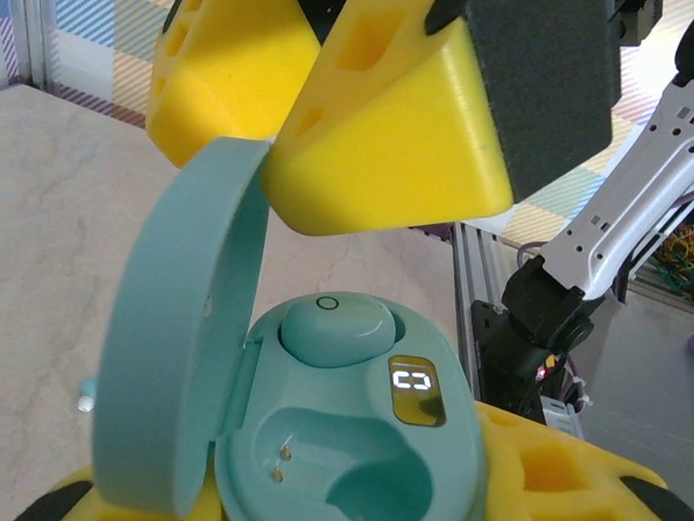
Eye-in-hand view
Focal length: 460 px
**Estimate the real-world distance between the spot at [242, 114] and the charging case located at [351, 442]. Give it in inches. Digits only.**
3.6

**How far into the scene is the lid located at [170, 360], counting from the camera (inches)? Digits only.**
1.9

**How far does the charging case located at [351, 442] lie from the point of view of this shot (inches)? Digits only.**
2.7

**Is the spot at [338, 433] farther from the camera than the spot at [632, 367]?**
no

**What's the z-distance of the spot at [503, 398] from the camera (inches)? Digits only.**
19.4

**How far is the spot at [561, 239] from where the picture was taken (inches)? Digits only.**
17.4

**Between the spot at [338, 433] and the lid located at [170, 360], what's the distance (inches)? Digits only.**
1.2

